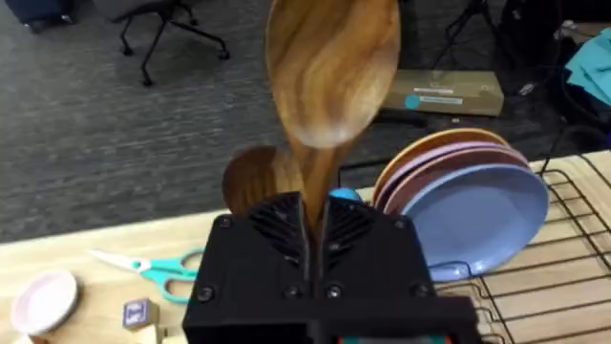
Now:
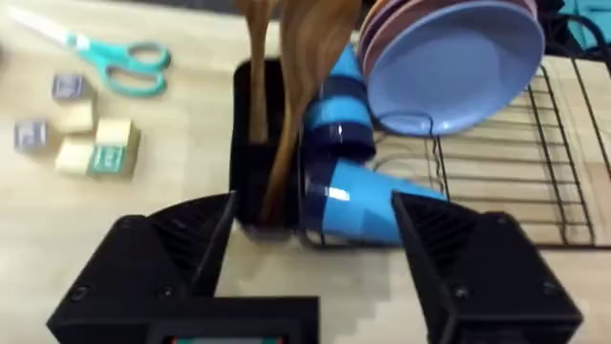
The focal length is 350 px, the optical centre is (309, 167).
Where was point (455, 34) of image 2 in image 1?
[458, 193]
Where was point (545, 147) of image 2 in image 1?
[604, 259]
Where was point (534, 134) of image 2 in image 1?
[585, 246]
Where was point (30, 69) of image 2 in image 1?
[105, 298]
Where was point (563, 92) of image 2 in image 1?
[596, 189]
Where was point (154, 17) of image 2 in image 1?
[199, 224]
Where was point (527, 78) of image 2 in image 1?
[544, 207]
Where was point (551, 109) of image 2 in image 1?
[590, 213]
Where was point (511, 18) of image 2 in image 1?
[503, 172]
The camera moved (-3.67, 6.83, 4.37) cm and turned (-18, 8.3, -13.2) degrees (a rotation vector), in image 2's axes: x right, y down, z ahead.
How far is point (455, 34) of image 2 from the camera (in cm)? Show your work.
In image 1: (458, 193)
Lens distortion: small
Corrected for the turn = (458, 193) rotated by (18, -8.3, 13.2) degrees = (406, 111)
Shift in y = 111 - 34 = 77 px
Pixels from centre = 111 - 167 = -56 px
Depth = (focal length × move down - pixels from centre × move ahead) / shift = (350 × 6.83 - (-56) × 4.37) / 77 = (2390.5 - (-244.72)) / 77 = 2635.22 / 77 = 34.2 cm
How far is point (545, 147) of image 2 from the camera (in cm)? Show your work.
In image 1: (604, 259)
Lens distortion: small
Corrected for the turn = (604, 259) rotated by (18, -8.3, 13.2) degrees = (502, 194)
Shift in y = 194 - 147 = 47 px
Pixels from centre = 194 - 167 = 27 px
Depth = (focal length × move down - pixels from centre × move ahead) / shift = (350 × 6.83 - 27 × 4.37) / 47 = (2390.5 - 117.99) / 47 = 2272.51 / 47 = 48.4 cm
